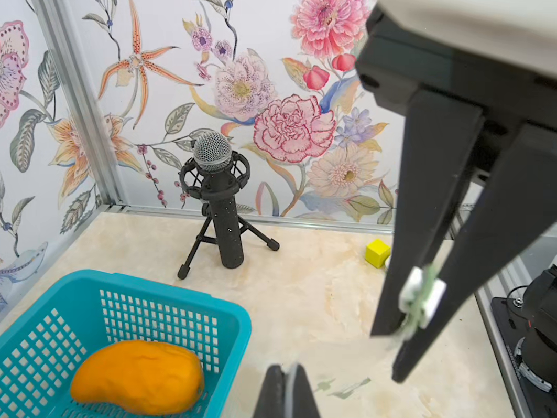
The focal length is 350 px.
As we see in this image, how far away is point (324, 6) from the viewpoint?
53.7 cm

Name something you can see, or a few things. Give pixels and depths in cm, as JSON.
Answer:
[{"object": "orange mango", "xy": [137, 378], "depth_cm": 40.0}]

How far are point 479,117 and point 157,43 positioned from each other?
2.114ft

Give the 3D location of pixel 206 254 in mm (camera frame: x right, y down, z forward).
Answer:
(-127, 73, 635)

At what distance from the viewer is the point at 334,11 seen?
0.538 metres

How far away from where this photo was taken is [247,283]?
0.580 meters

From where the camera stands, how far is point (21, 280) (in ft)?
2.027

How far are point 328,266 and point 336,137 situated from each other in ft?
0.738

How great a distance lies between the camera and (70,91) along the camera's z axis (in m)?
0.664

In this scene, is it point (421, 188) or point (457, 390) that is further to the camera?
point (457, 390)

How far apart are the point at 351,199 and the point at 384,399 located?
37.3cm

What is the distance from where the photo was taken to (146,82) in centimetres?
66.3

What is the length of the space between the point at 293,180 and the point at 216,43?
28.3cm

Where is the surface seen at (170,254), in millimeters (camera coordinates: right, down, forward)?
(-192, 74, 640)

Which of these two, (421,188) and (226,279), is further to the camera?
(226,279)

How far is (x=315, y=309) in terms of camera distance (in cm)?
53.5

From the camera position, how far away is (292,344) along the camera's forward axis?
49.2 centimetres
